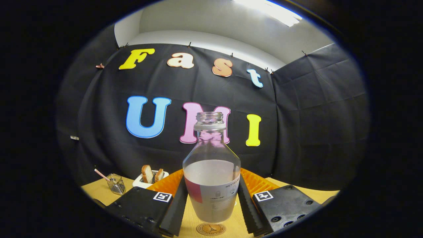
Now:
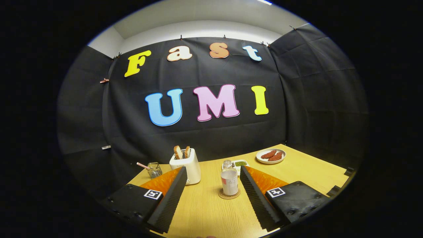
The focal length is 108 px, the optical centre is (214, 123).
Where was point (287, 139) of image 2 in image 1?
[273, 173]
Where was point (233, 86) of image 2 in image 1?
[228, 110]
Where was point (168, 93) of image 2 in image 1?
[154, 100]
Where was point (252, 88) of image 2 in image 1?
[248, 116]
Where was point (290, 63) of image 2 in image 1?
[290, 95]
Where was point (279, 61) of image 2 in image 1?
[279, 92]
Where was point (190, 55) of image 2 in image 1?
[191, 65]
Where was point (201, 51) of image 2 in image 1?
[204, 64]
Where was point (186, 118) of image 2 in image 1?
[166, 135]
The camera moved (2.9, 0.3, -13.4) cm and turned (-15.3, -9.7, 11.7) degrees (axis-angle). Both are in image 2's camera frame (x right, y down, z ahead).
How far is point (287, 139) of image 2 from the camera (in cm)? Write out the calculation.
Same point in image 1: (273, 173)
Lens distortion: too large to triangulate
Depth by eye: about 101.3 cm
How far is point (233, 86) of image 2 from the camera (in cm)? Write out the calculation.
Same point in image 1: (228, 110)
Lens distortion: too large to triangulate
Depth by eye: about 83.2 cm
